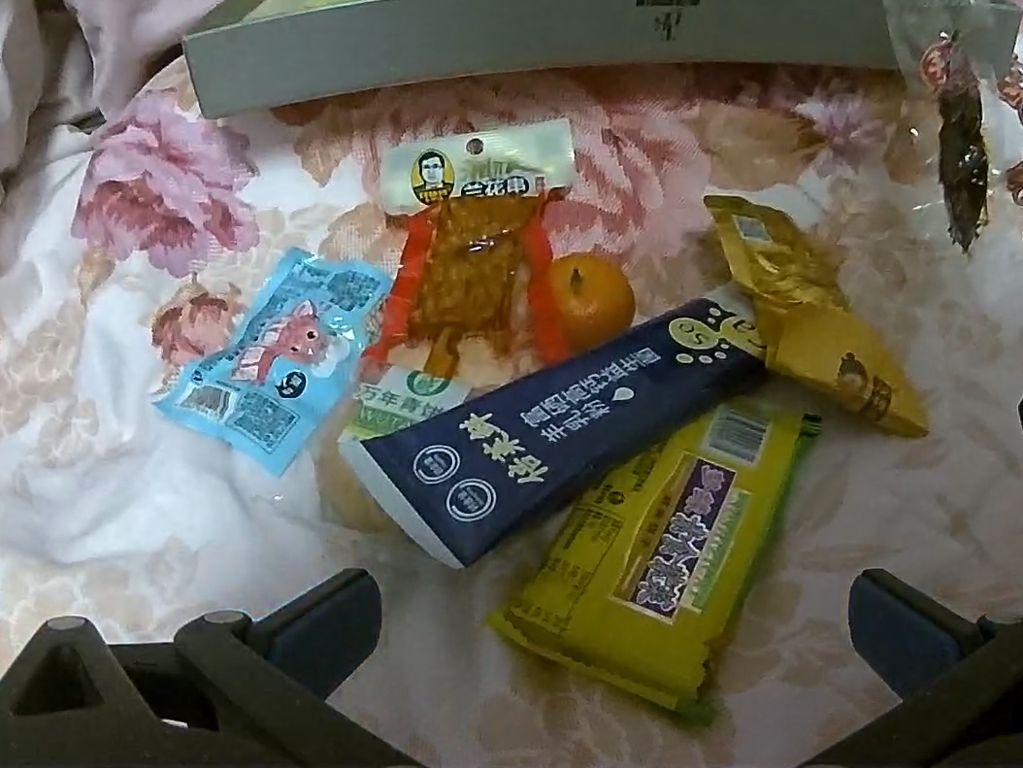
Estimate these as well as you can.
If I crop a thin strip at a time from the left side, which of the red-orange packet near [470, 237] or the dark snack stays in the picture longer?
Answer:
the dark snack
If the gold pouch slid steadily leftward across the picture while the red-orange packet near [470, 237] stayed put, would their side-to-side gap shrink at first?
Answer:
yes
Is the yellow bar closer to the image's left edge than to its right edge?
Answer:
no
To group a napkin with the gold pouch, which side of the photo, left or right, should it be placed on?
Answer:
right
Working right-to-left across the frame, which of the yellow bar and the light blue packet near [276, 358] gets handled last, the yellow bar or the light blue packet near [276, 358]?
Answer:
the light blue packet
